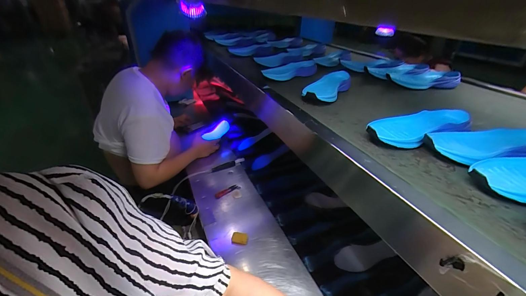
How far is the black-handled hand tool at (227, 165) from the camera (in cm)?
112.6
